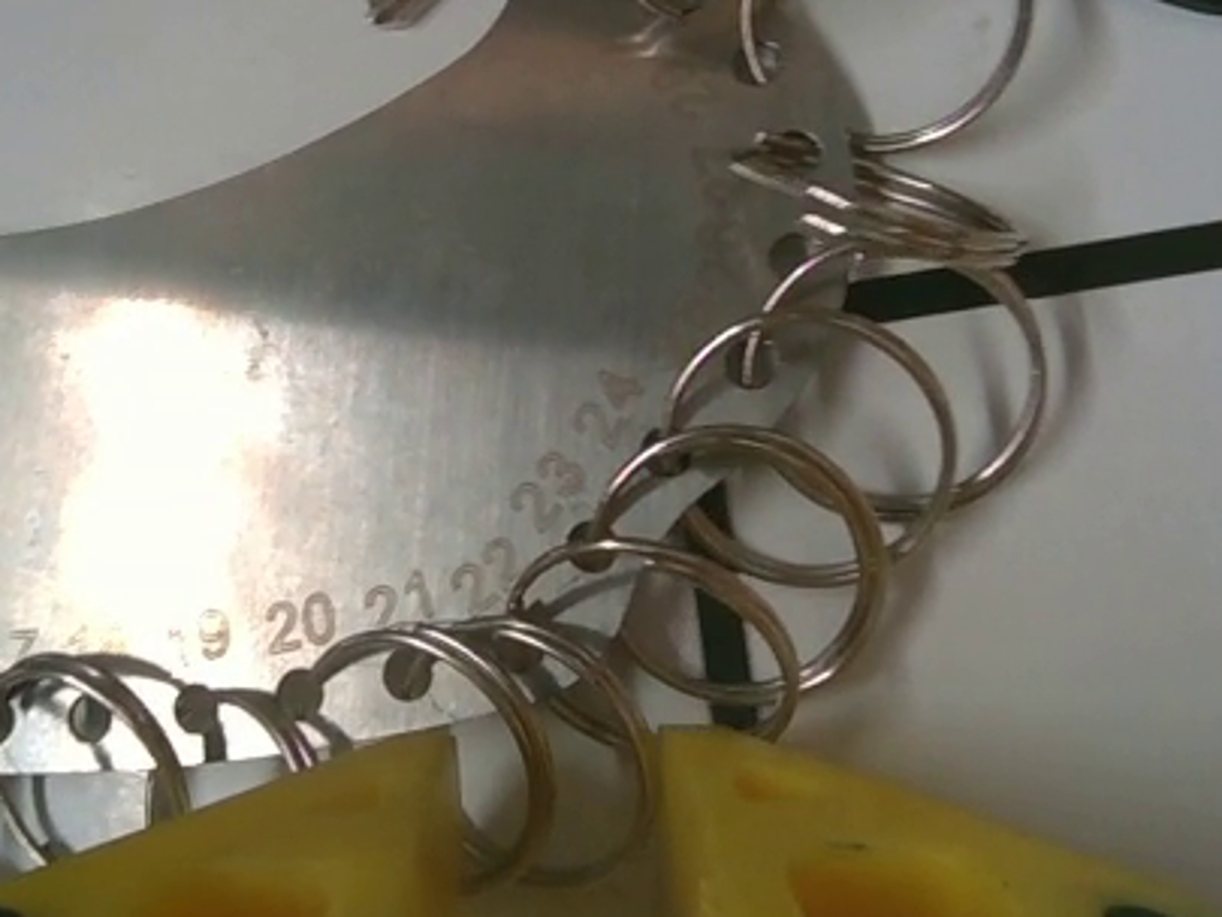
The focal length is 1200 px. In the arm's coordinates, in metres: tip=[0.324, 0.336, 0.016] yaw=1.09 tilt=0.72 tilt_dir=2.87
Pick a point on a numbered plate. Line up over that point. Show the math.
Numbered plate: at (170, 411)
Spot straight below the gripper: (568, 792)
Error right in the image ~ -0.038 m
Error up in the image ~ 0.033 m
Image right, in the arm's axes = (cos(yaw), sin(yaw)) = (cos(1.09), sin(1.09)) = (0.462, 0.887)
Image up, in the arm's axes = (-sin(yaw), cos(yaw)) = (-0.887, 0.462)
Move = error right * image right + error up * image up = -0.038 * (0.462, 0.887) + 0.033 * (-0.887, 0.462) = (-0.047, -0.018) m
Goal = tip + move = (0.324, 0.336) + (-0.047, -0.018) = (0.277, 0.318) m
Length of the move = sqrt((-0.047)**2 + (-0.018)**2) = 0.050 m
Lined up before the move (within 0.02 m)? 0.050 >= 0.02, so no
